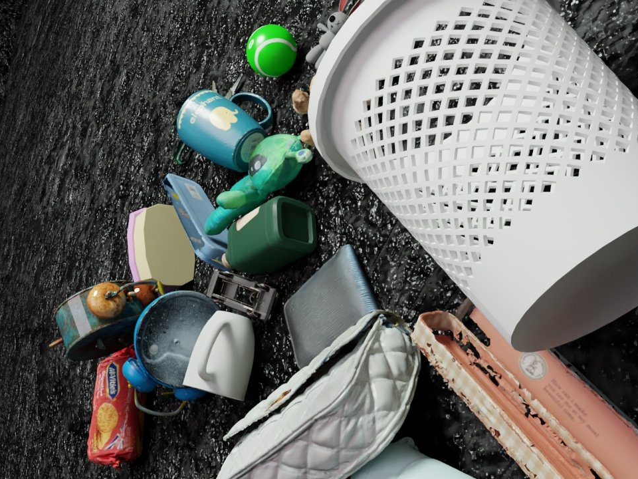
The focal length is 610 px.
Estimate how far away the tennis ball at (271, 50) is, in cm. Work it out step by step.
Endpoints: (271, 24), (271, 77)
Actual size ~ 6.9 cm
Apparent size = 77 - 24 = 53 px
Depth = focal length * actual size / apparent size = 610 * 6.9 / 53 = 79.4 cm
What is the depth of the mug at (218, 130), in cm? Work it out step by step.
Endpoints: (187, 98), (261, 141)
Actual size ~ 11.2 cm
Apparent size = sqrt((261 - 187)**2 + (141 - 98)**2) = 86 px
Depth = focal length * actual size / apparent size = 610 * 11.2 / 86 = 79.4 cm
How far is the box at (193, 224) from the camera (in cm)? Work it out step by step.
Endpoints: (179, 175), (222, 270)
Actual size ~ 14.3 cm
Apparent size = sqrt((222 - 179)**2 + (270 - 175)**2) = 104 px
Depth = focal length * actual size / apparent size = 610 * 14.3 / 104 = 83.9 cm
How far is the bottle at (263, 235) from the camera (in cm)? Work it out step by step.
Endpoints: (221, 259), (315, 214)
Actual size ~ 11.9 cm
Apparent size = sqrt((315 - 221)**2 + (259 - 214)**2) = 104 px
Depth = focal length * actual size / apparent size = 610 * 11.9 / 104 = 69.8 cm
